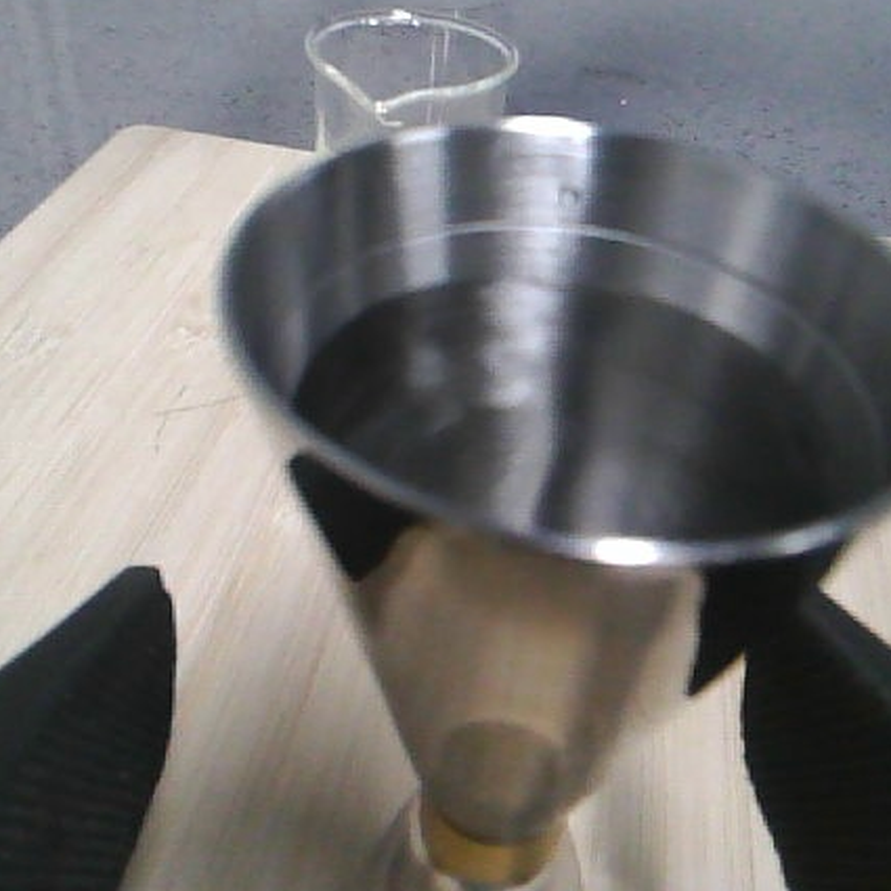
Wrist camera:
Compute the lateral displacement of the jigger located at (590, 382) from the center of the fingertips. right 1 cm
